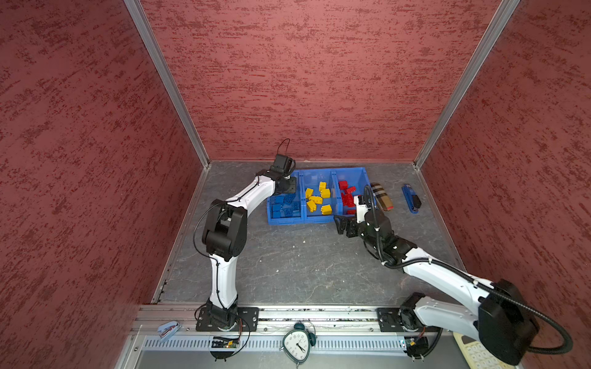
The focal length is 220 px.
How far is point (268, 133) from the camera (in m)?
1.12
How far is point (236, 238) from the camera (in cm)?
53.5
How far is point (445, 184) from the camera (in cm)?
105.2
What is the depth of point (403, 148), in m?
1.20
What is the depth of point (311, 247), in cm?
93.3
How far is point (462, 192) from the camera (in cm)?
93.9
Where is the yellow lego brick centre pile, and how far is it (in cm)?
(325, 193), 106.5 cm
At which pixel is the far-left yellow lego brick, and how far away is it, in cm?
(317, 200), 105.2 cm
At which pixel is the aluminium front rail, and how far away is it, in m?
(159, 329), 0.721 m
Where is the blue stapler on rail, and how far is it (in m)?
(165, 330), 0.728 m
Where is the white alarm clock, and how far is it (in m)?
(299, 337), 0.693 m
